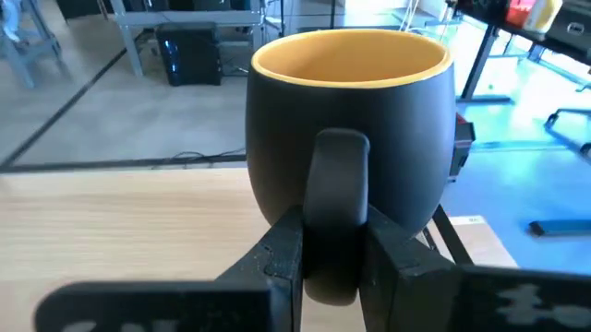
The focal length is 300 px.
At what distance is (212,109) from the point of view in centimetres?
253.8

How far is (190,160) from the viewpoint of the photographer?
199.6 centimetres

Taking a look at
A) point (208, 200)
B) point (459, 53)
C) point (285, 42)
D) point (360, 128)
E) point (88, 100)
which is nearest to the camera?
point (360, 128)

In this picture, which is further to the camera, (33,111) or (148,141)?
(33,111)

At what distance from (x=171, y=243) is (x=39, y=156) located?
2.430 m

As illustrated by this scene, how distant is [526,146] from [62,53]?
4.712 metres

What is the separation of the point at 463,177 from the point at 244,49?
2.711 m

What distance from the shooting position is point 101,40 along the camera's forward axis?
390.0cm

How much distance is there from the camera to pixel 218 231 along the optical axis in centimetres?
24.3

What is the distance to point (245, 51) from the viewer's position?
3459mm

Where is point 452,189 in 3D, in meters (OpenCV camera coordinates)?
(0.913, 0.137, 1.747)

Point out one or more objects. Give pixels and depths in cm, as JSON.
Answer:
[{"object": "yellow-inside mug", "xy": [351, 120], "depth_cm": 10.2}]

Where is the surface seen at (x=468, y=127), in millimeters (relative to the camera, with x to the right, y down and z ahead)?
(871, -193, 1505)

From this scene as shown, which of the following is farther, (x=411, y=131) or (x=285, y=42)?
(x=285, y=42)

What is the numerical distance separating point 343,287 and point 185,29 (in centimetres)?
300.2

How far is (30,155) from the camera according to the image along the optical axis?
202.5cm

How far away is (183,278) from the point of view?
0.210 meters

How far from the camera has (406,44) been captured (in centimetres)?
14.8
